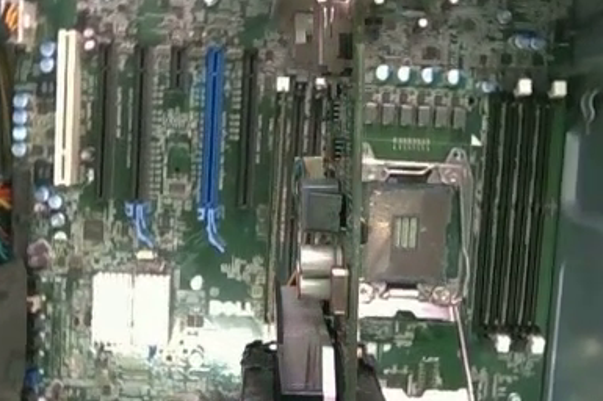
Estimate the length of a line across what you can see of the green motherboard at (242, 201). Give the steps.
Physical size ~ 30.3 cm
Edge pixels: (33, 206), (556, 195)
Apparent size = sqrt((556 - 33)**2 + (206 - 195)**2) = 523 px
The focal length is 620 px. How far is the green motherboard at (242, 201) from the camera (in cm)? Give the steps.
Distance = focal length * physical size / apparent size = 620 * 30.3 / 523 = 35.9 cm
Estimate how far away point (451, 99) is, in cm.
35.7
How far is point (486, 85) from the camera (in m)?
0.35
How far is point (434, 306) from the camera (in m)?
0.36
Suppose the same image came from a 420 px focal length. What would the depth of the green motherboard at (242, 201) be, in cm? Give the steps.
Distance = focal length * physical size / apparent size = 420 * 30.3 / 523 = 24.3 cm
